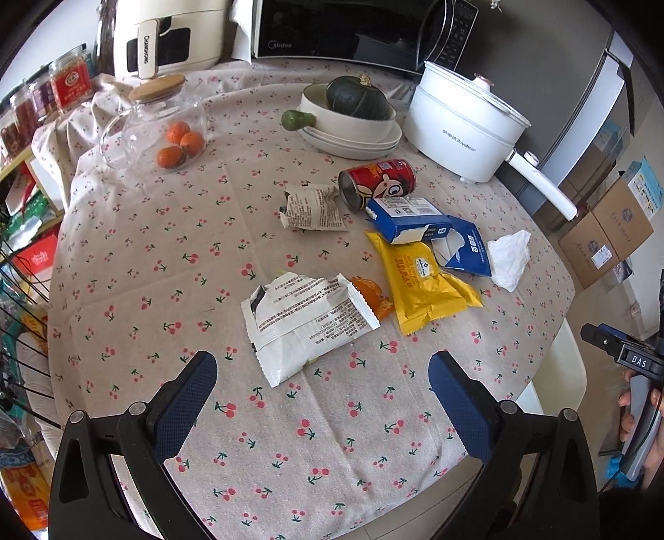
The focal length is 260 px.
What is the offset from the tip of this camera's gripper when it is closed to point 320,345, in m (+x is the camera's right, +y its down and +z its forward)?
(-0.003, 0.014, 0.055)

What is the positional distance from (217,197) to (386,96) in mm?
466

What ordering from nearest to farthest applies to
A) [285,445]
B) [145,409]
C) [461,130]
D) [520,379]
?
[145,409] < [285,445] < [520,379] < [461,130]

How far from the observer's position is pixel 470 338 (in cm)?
23.7

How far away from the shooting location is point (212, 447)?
15.4 centimetres

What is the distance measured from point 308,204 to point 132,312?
0.684ft

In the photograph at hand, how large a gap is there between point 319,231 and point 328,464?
22.9 centimetres

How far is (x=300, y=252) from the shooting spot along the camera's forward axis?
0.843 ft

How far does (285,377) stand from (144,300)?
0.153 meters

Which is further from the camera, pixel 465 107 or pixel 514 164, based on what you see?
pixel 514 164

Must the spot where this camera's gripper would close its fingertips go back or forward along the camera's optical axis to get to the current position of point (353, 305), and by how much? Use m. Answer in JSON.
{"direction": "forward", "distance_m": 0.068}

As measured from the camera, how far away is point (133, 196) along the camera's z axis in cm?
25.6

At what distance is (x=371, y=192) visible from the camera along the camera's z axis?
27.1 cm

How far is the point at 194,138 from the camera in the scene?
0.295 metres

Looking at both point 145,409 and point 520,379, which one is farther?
point 520,379

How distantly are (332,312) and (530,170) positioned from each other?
0.496 metres

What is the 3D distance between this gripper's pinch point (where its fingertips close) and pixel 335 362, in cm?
8.8

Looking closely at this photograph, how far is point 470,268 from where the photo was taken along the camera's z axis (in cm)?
25.5

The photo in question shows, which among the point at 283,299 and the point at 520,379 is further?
the point at 520,379

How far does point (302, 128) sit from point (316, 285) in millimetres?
263

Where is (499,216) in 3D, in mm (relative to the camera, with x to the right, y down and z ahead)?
(321, -117, 376)

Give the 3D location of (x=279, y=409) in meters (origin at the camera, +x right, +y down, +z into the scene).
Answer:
(-0.036, 0.102, 0.181)

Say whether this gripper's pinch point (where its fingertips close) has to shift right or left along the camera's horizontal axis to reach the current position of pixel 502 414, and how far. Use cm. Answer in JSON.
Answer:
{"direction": "right", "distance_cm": 5.8}

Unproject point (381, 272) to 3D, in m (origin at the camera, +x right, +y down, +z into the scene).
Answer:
(0.060, -0.009, 0.265)

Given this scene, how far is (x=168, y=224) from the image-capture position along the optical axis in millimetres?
246

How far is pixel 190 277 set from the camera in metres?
0.221

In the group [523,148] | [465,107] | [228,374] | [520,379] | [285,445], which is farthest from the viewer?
[523,148]
